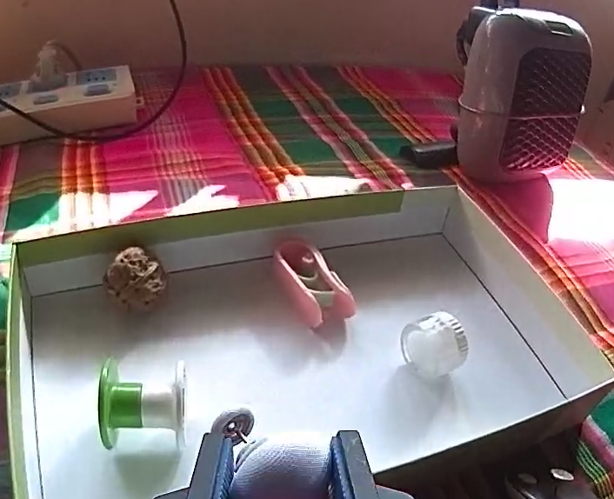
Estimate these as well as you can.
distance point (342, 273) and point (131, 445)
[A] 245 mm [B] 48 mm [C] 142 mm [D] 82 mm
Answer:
[C] 142 mm
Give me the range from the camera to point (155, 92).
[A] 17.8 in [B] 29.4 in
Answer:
[A] 17.8 in
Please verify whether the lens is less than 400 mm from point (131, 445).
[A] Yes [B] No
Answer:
[A] Yes
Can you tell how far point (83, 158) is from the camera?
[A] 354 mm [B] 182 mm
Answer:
[A] 354 mm
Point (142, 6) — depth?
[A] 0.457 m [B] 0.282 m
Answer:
[A] 0.457 m
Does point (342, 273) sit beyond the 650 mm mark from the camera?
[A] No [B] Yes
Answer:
[A] No
